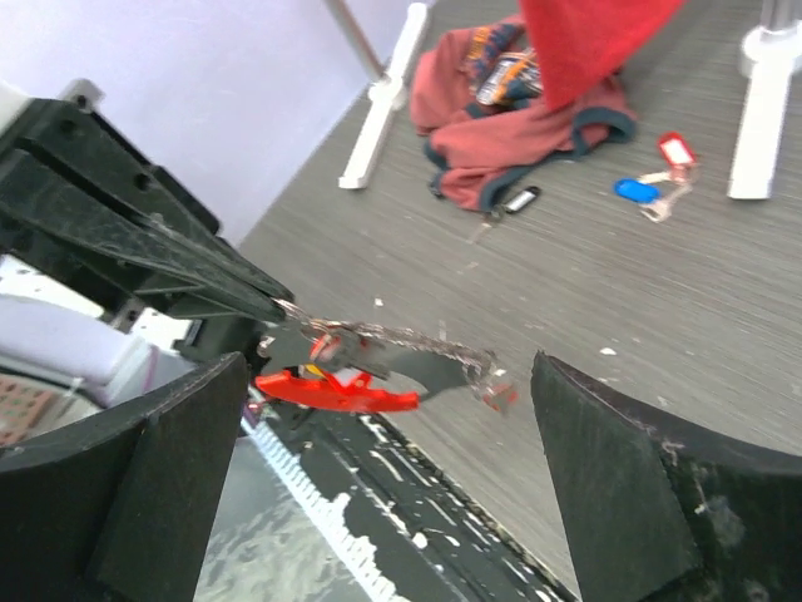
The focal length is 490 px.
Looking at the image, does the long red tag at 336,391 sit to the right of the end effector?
No.
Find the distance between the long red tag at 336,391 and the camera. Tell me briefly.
From the viewpoint of this photo, the long red tag at 336,391 is 26.8 cm away.
